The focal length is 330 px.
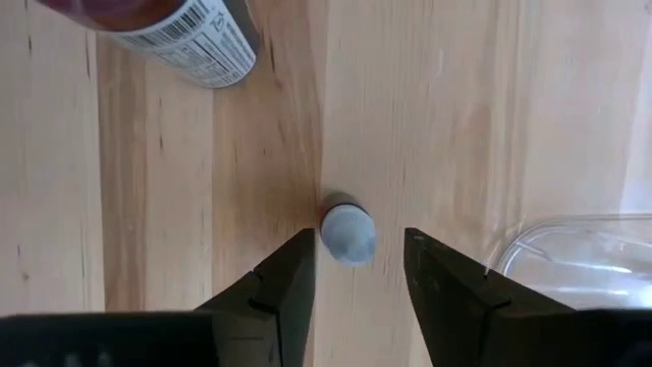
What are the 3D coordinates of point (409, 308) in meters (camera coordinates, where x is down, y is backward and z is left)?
(0.055, -0.146, -0.036)

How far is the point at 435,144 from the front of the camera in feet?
0.46

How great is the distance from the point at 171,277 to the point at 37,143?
0.248 ft

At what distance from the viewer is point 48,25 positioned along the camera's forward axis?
4.97 inches

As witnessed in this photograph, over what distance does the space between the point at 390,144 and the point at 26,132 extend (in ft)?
0.48

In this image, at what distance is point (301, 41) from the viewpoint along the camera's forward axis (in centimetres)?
13.2

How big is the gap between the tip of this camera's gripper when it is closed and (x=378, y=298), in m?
0.05

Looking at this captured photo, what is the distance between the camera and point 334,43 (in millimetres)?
133

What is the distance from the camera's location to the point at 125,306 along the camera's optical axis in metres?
0.14

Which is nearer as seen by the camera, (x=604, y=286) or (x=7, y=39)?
(x=7, y=39)

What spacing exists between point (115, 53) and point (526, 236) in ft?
0.61

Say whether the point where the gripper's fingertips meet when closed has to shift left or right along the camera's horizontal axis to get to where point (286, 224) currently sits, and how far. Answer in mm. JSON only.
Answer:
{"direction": "left", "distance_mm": 28}

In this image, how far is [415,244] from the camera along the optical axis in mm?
91

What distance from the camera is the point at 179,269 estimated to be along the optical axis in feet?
0.45

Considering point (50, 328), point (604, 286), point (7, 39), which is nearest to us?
point (50, 328)

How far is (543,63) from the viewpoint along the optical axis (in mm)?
137

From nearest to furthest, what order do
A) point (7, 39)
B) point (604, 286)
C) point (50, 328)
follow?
1. point (50, 328)
2. point (7, 39)
3. point (604, 286)

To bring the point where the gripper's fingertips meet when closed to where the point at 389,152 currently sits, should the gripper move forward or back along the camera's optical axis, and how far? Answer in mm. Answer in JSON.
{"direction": "forward", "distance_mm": 29}

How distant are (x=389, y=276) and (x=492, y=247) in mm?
47

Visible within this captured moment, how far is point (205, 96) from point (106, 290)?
0.09 meters

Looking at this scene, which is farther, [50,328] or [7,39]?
[7,39]

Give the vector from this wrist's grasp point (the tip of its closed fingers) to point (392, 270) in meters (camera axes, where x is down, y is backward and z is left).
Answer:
(0.019, -0.034, -0.018)

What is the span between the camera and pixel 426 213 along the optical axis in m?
0.14

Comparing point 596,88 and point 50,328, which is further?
point 596,88

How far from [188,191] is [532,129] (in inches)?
5.79

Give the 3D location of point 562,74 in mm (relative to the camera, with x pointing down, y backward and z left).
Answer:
(-46, -138, -99)

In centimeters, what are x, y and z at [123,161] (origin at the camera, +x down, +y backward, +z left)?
(-0.9, -13.3, 8.3)
